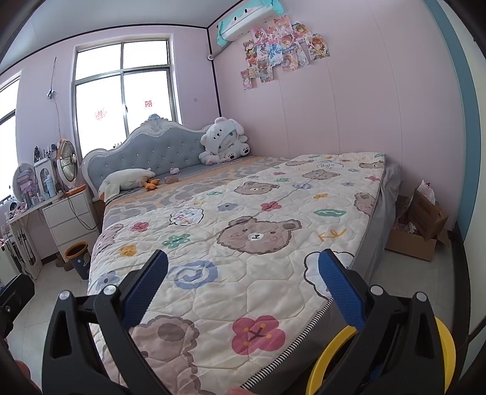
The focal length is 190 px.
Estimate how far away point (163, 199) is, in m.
1.125
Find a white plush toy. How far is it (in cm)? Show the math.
Pixel: (223, 140)
Endpoints: (202, 144), (242, 135)
Size in pixels = √((242 - 202)² + (144 - 135)²) = 41 px
True size ≈ 54.2 cm
Distance from the camera = focal length × true size / size in pixels = 190 × 54.2 / 41 = 251.2 cm
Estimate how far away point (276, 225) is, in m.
0.553
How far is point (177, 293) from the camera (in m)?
0.320
